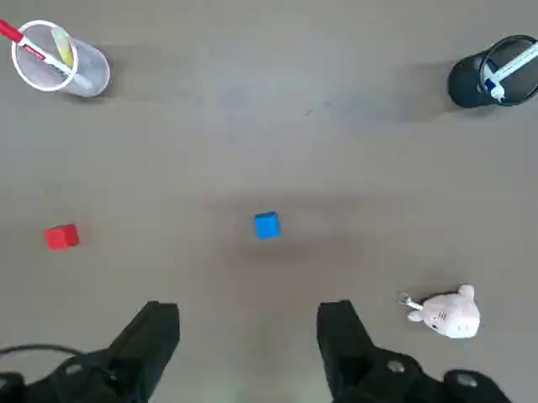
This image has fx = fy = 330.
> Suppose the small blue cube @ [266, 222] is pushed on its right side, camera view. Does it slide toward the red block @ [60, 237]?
yes
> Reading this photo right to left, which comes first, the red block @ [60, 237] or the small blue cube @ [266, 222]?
the small blue cube
